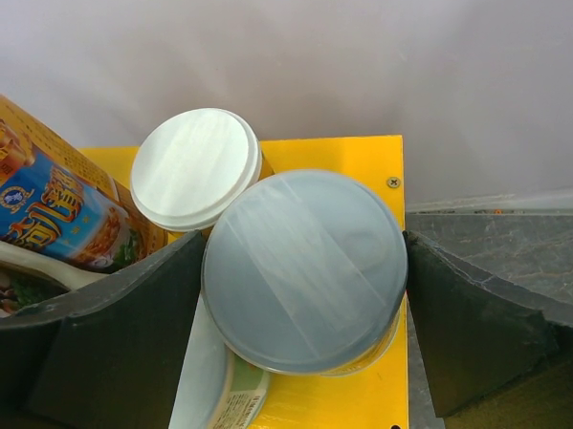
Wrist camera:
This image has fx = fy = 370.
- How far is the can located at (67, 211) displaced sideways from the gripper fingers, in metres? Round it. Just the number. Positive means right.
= -0.11
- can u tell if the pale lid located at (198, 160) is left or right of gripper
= left
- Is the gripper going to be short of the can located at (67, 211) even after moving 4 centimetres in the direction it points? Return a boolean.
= false
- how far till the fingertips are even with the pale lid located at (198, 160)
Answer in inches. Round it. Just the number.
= 2
